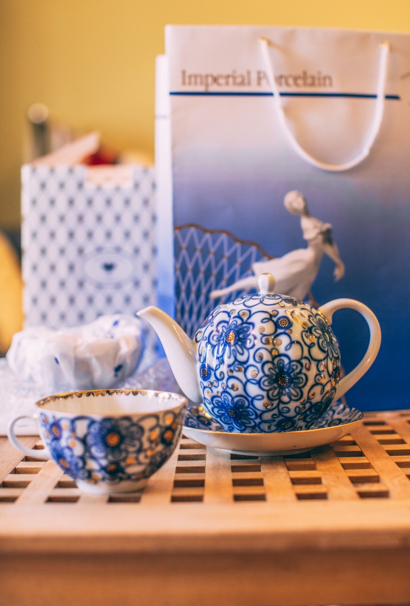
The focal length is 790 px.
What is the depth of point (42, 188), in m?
0.985
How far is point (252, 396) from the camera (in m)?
0.642
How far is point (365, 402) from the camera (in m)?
0.832
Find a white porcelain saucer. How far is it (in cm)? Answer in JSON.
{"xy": [275, 441], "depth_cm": 64.9}
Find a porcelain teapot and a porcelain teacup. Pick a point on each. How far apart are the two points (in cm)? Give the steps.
Porcelain teapot: pixel (263, 358), depth ≈ 63.8 cm
Porcelain teacup: pixel (107, 435), depth ≈ 57.1 cm
Difference across the image ≈ 12.9 cm
Depth difference = 63.8 - 57.1 = 6.7 cm
Distance = sqrt(difference across the image^2 + depth difference^2) = sqrt(12.9^2 + 6.7^2) = 14.5 cm
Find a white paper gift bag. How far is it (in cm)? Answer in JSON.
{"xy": [86, 242], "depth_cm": 99.4}
